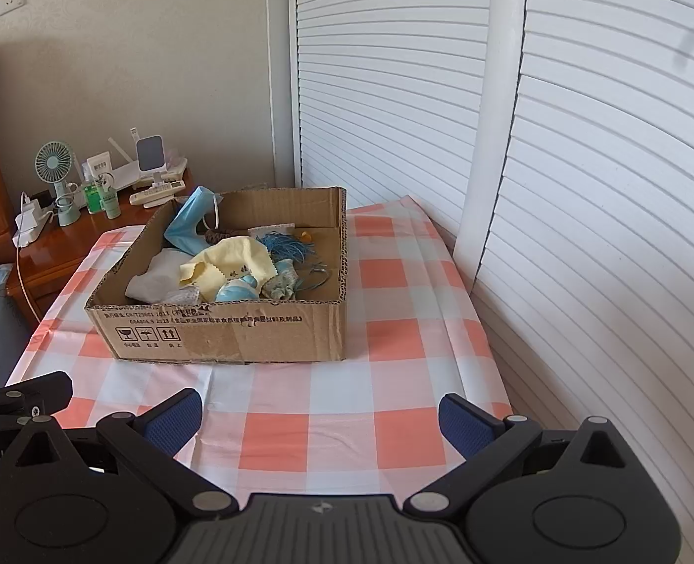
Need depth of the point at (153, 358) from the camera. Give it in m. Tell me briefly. Measured from the camera, the point at (153, 358) is 0.327 meters away.
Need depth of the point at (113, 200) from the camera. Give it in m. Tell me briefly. Measured from the camera, the point at (113, 200) is 0.676 meters away.
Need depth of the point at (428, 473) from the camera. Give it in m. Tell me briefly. Measured from the camera, the point at (428, 473) is 0.252 meters away.
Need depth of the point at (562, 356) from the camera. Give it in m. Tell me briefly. Measured from the camera, the point at (562, 356) is 0.362 meters away.
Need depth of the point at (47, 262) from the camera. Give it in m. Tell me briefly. Measured from the camera, the point at (47, 262) is 0.570 meters away.
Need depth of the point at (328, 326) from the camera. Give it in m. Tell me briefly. Measured from the camera, the point at (328, 326) is 0.305 meters away.
